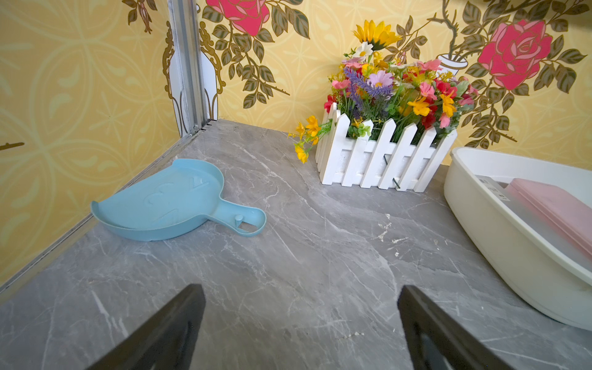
In this wrist-cam shot, is the blue dustpan seen at [155, 211] on the left or the right side of the fingers? Reply in plain English.
The answer is left.

Which way is the pink case seen at [535, 194] from the gripper, left or right? Reply in plain English.
That's right.

Which side would I find the white picket flower box seen at [350, 161] on relative to my fingers, left or right? Reply in plain English.
right

How far is it, along the gripper's heading, from the fingertips to the blue dustpan seen at [155, 211]? In cm, please. No need to be exact. Reply in plain English.
Estimated 15 cm.

